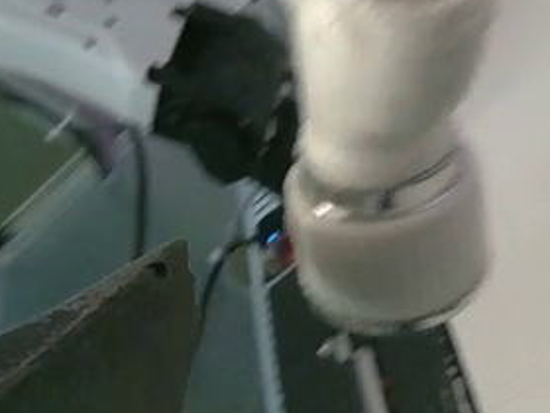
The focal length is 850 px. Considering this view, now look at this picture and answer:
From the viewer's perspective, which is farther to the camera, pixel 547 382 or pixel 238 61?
pixel 238 61

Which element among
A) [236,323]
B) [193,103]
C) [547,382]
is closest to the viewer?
[547,382]

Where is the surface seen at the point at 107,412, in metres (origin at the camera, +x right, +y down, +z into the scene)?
(-0.020, 0.026, 0.115)

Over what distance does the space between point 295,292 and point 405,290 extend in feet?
1.387

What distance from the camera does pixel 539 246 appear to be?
437 mm

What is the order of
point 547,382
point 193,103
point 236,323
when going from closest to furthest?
point 547,382 < point 193,103 < point 236,323

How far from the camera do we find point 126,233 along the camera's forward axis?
2.626ft

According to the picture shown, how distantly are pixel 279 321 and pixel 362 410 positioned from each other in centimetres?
11.0

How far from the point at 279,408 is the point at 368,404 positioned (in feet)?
0.236

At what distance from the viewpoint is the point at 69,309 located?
0.118 m

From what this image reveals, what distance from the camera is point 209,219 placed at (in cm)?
70.2

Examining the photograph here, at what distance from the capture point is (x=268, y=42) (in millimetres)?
527

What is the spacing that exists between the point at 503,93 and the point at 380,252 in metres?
0.397

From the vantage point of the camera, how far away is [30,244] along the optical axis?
3.130 feet

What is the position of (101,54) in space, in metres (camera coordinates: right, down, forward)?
(-0.094, -0.085, 0.496)

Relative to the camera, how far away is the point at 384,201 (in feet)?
0.476

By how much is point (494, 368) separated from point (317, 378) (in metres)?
0.125

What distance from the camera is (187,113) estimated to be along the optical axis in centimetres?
50.8

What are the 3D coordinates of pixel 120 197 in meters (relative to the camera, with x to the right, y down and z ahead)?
(-0.140, -0.009, 0.844)

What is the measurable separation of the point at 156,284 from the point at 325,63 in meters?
0.042

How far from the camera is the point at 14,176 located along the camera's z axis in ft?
3.416

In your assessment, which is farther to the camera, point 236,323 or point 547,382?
point 236,323
